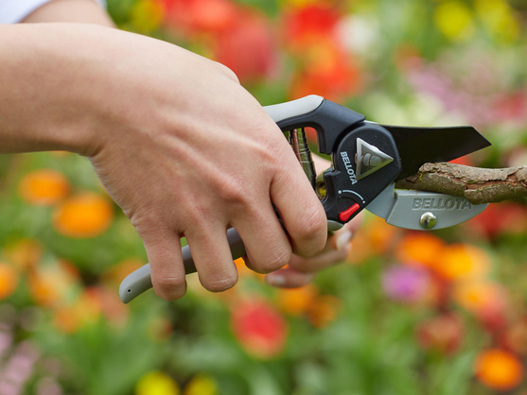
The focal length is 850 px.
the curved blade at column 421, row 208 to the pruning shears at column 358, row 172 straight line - 4.3 cm
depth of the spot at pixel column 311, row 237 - 42.5 cm
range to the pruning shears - 44.3 cm
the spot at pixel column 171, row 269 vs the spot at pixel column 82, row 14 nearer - the spot at pixel column 171, row 269
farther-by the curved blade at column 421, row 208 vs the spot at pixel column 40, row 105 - 8.9 cm
